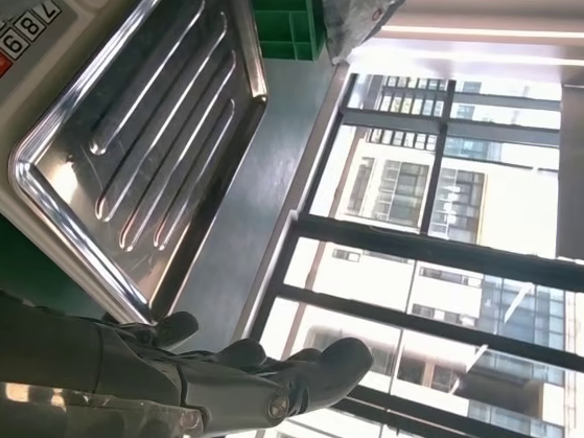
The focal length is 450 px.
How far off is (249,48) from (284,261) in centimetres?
187.0

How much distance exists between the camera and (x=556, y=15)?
2.165 metres

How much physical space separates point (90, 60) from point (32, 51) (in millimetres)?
34

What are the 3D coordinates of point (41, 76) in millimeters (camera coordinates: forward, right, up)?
(236, -138, 78)

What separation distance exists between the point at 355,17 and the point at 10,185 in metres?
0.471

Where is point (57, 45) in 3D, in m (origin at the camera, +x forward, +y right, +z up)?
(0.245, -0.133, 0.098)

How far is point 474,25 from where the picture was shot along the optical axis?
7.420 ft

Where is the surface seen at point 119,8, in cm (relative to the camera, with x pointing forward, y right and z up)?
(27.8, -10.9, 13.3)

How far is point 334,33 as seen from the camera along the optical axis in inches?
23.03

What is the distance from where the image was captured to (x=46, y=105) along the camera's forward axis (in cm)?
23.9

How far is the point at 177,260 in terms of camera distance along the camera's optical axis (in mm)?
408

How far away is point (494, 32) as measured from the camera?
223.7 centimetres

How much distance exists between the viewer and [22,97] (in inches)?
8.93

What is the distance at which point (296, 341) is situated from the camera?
2095mm

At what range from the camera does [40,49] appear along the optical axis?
23.7 cm
